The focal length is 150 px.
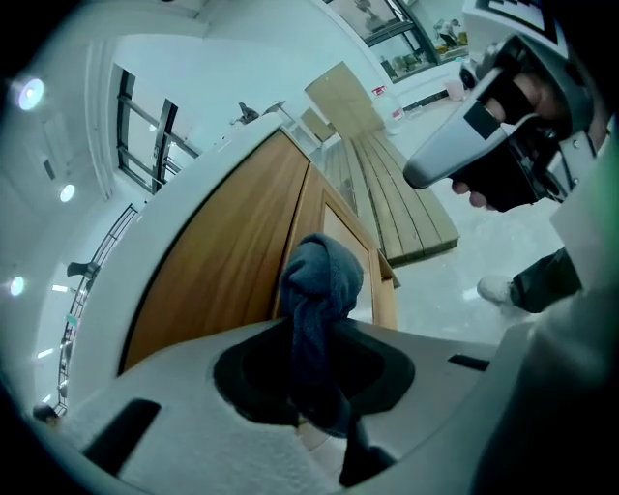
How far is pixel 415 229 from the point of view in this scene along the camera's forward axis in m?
0.610

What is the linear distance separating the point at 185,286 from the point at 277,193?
0.113 m

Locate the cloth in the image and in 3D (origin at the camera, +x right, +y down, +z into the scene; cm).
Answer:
(321, 285), at (0.8, 2.9, 10.2)

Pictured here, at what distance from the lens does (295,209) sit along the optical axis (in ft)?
0.528

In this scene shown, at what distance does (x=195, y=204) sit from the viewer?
0.253 feet

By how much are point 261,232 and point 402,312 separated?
0.695 m

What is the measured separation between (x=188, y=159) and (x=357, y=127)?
3.458 metres

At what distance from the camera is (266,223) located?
0.395 ft

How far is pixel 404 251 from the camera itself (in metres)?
0.599

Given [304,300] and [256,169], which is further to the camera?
[256,169]

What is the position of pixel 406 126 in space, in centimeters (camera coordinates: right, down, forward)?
(106.2, -131.8, 116.0)

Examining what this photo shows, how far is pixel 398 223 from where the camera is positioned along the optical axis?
0.687 meters

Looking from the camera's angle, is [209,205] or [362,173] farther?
[362,173]

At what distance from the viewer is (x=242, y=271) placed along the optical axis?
0.092m

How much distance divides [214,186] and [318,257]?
0.306 ft

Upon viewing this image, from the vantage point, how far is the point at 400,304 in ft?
1.884

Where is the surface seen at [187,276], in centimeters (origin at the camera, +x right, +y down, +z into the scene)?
(-6.7, 1.7, 6.5)

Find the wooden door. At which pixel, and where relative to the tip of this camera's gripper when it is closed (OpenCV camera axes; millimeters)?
(233, 262), offset (-58, -42, -21)

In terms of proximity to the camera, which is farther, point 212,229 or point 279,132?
point 279,132
